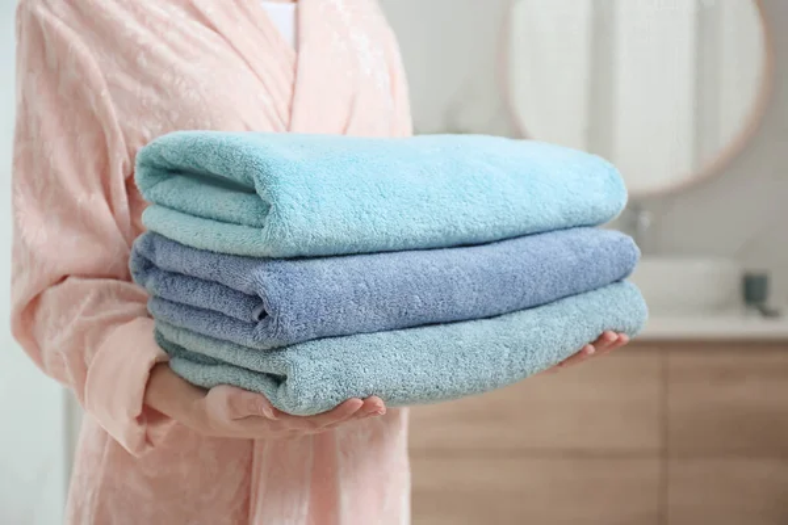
[INFO] camera range to the mint green towel located at [365, 190]: 1.09 metres
[INFO] the surface at [250, 240]/the surface at [356, 20] farther from lens: the surface at [356, 20]
[INFO] the periwinkle blue towel located at [368, 286] → the mint green towel located at [365, 190] length: 0.07 metres
[INFO] the periwinkle blue towel located at [368, 286] camera range: 1.09 metres
[INFO] lens-to-stack of folded towels distance: 1.11 metres
[INFO] the surface at [71, 259] depth estimate: 1.23 metres
[INFO] the surface at [292, 204] depth: 1.04 metres
